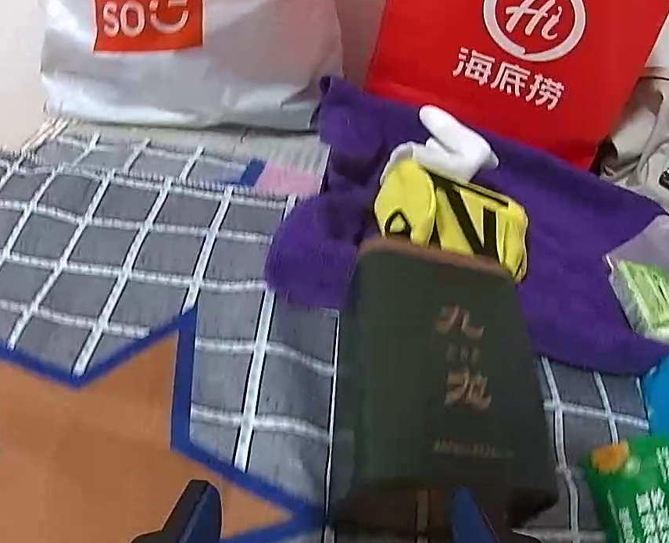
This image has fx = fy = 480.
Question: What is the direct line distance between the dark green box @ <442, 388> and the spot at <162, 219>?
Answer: I'd say 204 millimetres.

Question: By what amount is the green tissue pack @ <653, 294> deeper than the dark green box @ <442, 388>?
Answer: The green tissue pack @ <653, 294> sits 135 millimetres further back.

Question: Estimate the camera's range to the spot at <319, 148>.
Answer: Looks like 382 millimetres.

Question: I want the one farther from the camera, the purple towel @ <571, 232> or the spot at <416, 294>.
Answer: The purple towel @ <571, 232> lies farther out.

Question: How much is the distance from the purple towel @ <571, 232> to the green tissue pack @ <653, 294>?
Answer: Looks like 96 millimetres.

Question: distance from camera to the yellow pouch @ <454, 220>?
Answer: Roughly 295 millimetres.

